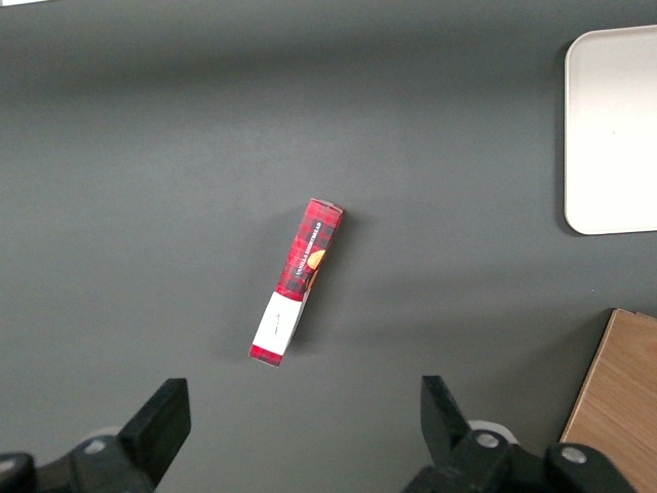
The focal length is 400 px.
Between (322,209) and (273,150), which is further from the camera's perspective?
(273,150)

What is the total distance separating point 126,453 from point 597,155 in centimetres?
61.7

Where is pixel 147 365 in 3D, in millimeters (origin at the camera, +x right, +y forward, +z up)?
(-273, 587, -168)

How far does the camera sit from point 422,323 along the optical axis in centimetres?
56.5

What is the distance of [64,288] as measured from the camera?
1.878 ft

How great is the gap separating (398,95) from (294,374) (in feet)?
1.36

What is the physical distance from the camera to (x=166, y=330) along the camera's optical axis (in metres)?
0.58

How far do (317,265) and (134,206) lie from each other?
0.911 ft

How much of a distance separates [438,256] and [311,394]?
272mm

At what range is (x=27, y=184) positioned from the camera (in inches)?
21.86

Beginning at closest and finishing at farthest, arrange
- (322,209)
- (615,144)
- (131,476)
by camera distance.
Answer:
(131,476) → (322,209) → (615,144)

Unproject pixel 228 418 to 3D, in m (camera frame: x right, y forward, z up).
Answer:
(-0.154, 0.593, -0.249)

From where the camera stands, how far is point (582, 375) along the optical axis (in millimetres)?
567

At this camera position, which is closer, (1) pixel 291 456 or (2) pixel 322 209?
(2) pixel 322 209

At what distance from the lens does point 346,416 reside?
58.8cm

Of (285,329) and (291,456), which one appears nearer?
(285,329)

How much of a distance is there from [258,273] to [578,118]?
47.8 cm

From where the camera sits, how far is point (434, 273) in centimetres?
55.4

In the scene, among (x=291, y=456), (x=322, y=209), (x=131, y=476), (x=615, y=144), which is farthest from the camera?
(x=291, y=456)

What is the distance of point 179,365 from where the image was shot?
59.1cm

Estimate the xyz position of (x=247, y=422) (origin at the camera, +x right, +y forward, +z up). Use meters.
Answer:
(-0.125, 0.593, -0.255)

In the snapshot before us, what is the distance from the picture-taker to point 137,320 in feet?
1.89

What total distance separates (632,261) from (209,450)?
670 millimetres
